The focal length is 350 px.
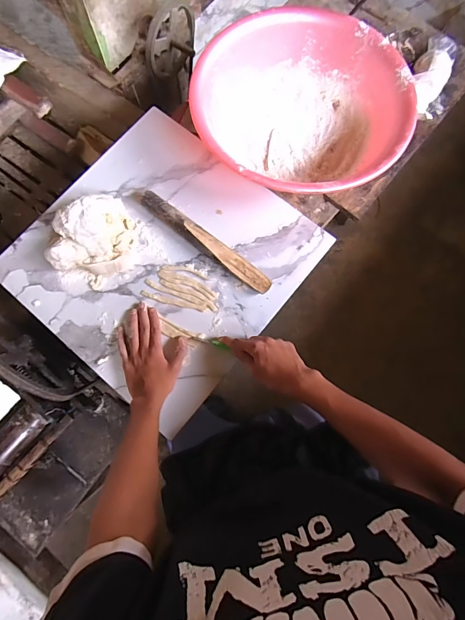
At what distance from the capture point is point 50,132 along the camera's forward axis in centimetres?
105.7

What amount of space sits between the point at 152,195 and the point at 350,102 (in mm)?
482

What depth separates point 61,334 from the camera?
643 mm

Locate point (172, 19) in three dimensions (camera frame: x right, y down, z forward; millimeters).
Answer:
(-162, -777, 891)

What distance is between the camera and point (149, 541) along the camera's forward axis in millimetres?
352

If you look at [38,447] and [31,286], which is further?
[31,286]

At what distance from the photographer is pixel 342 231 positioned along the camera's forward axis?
1604 millimetres

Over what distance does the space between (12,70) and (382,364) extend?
1.713 meters

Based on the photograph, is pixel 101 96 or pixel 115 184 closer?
pixel 115 184

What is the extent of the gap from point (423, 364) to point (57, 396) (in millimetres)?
1564

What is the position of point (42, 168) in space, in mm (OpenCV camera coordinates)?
(-627, -468, 1103)

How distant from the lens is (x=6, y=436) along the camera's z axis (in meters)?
0.586

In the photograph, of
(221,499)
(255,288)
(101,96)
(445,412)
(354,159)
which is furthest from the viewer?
(445,412)

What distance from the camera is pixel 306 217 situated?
0.702 meters

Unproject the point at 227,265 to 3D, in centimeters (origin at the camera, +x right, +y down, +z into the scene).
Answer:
(-1.0, -8.5, 64.8)

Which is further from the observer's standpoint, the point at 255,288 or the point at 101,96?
the point at 101,96

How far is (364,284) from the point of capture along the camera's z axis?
5.303ft

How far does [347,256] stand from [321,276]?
7.06 inches

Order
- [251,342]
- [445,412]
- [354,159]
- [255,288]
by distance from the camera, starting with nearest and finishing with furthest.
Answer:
[251,342]
[255,288]
[354,159]
[445,412]

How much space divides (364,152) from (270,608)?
28.84 inches

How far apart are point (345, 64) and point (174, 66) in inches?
22.65

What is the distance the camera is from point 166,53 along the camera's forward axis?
0.969m

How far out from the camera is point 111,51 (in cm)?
90.7
